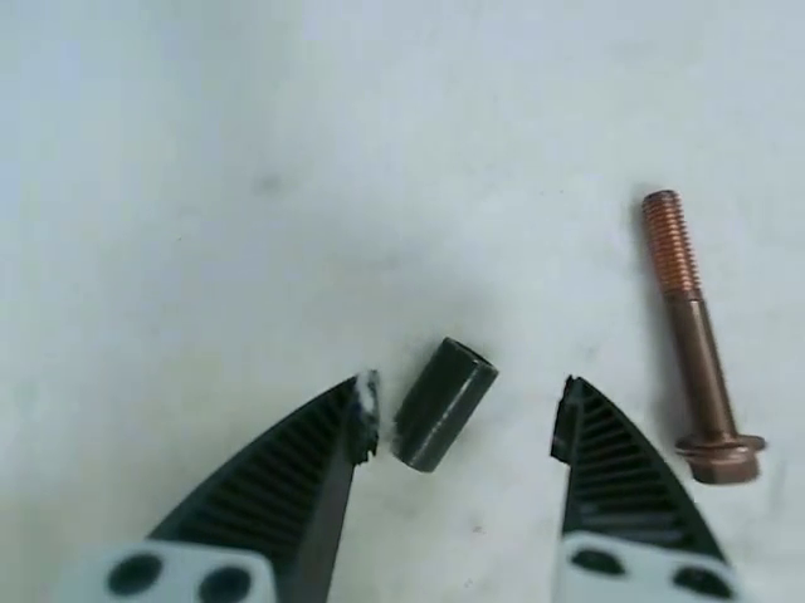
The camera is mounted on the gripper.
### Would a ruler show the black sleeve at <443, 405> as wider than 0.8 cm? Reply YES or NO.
YES

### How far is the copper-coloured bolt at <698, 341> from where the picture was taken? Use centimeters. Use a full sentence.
The copper-coloured bolt at <698, 341> is at a depth of 15.5 cm.

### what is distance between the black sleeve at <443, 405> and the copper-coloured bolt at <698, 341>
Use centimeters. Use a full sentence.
From the black sleeve at <443, 405> to the copper-coloured bolt at <698, 341> it is 7.2 cm.

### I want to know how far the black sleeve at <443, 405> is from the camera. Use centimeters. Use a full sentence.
The black sleeve at <443, 405> appears at a camera distance of 15.9 cm.

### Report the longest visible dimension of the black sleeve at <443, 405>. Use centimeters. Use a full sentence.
At full length, the black sleeve at <443, 405> measures close to 3.8 cm.

